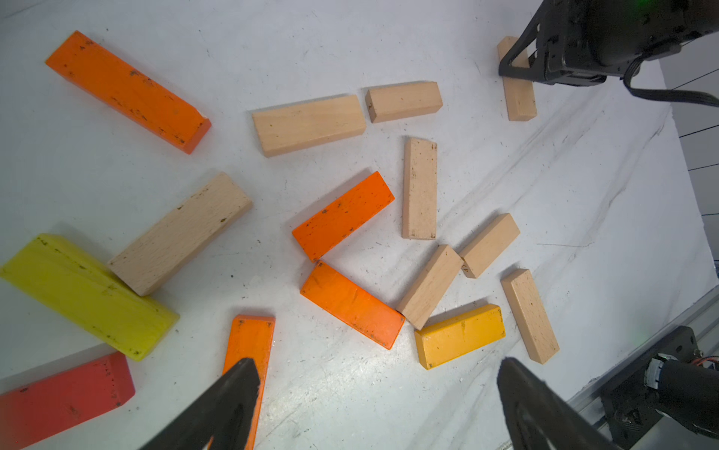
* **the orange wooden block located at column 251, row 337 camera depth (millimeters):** 181
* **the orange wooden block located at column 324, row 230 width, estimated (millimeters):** 28
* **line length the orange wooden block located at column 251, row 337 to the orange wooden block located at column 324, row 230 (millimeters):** 89
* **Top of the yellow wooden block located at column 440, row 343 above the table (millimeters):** 15
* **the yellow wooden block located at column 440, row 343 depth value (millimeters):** 226
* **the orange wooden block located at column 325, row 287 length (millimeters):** 88
